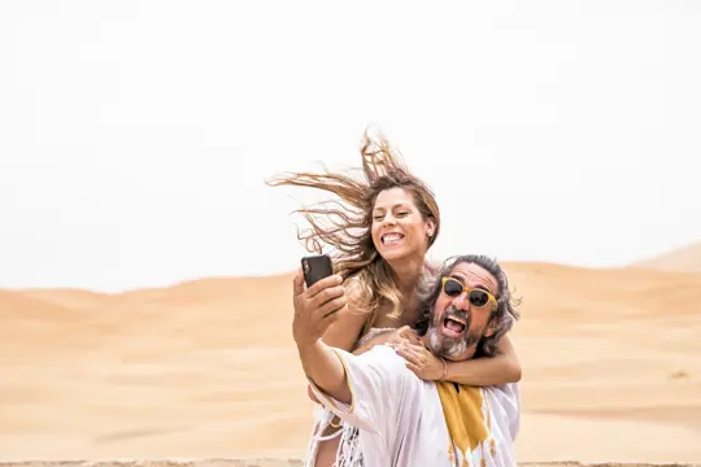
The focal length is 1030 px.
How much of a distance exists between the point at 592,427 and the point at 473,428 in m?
10.0

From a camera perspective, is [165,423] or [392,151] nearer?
[392,151]

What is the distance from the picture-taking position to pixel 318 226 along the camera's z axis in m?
4.14

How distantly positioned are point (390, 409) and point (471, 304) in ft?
1.51

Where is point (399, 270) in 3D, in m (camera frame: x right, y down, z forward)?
(0.17, 0.13, 3.64)

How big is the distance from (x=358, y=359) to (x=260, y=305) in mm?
15180

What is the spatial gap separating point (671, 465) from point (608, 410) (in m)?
9.20

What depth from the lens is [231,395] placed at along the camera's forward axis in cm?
1414

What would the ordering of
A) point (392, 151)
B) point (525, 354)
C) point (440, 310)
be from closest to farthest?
1. point (440, 310)
2. point (392, 151)
3. point (525, 354)

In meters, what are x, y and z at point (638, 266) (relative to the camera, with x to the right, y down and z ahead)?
(5.42, 0.62, 19.42)

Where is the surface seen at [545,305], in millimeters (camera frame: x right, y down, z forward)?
(3408, 1257, 17967)

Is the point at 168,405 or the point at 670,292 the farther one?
the point at 670,292

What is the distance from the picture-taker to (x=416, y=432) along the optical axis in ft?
10.2

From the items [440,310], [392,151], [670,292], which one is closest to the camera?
[440,310]

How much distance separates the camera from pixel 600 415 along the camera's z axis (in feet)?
42.8

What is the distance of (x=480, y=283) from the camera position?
3342 mm

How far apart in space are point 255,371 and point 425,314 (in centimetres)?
1175

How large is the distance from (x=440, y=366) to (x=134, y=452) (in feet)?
34.2

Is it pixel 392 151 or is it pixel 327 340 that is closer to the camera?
pixel 327 340

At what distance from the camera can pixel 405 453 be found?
3126mm

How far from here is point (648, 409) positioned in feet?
43.5

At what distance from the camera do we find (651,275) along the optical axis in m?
19.1

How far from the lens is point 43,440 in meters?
13.5
